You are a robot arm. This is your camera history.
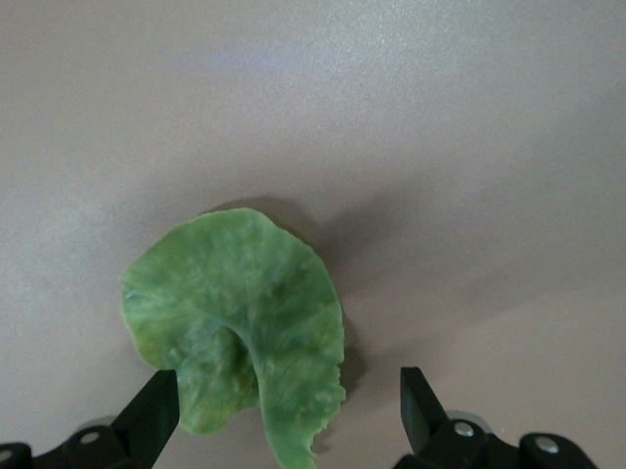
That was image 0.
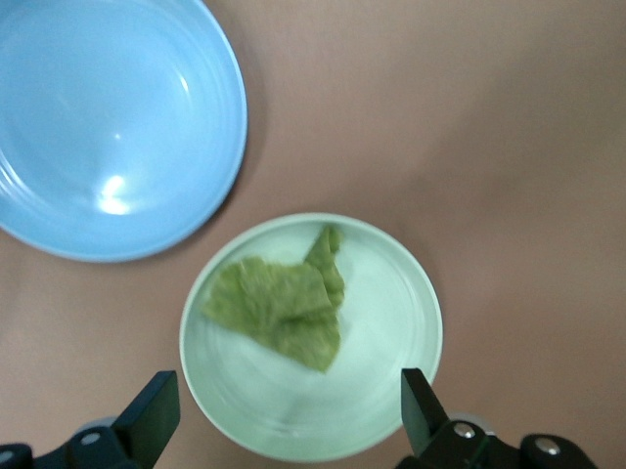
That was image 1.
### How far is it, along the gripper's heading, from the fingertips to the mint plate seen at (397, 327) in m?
0.137

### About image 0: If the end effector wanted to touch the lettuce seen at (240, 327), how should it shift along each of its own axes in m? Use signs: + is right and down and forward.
-0.026, -0.012, +0.024

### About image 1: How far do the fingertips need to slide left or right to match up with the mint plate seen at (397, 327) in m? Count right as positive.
+0.078

